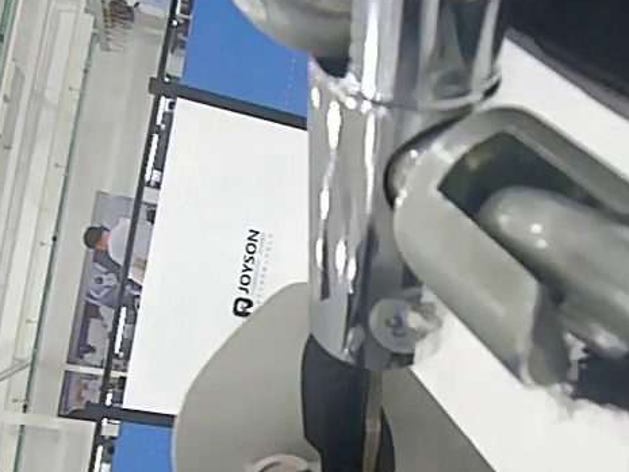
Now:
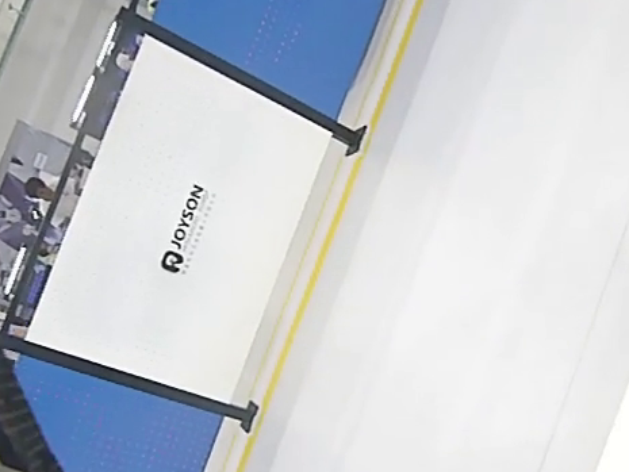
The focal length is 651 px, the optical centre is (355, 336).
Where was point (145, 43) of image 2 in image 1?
[178, 103]
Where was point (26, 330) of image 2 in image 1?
[122, 393]
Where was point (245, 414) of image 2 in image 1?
hidden
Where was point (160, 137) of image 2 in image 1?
[215, 187]
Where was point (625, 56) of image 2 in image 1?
out of view
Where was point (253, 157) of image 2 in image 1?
[307, 186]
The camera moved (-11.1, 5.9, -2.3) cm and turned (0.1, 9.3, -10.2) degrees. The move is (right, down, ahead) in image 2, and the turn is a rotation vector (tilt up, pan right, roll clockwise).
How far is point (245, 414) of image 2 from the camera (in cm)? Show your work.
In image 1: hidden, so can't triangulate
Estimated depth: about 307.1 cm
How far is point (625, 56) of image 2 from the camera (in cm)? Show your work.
In image 1: out of view, so can't triangulate
Estimated depth: about 172.9 cm
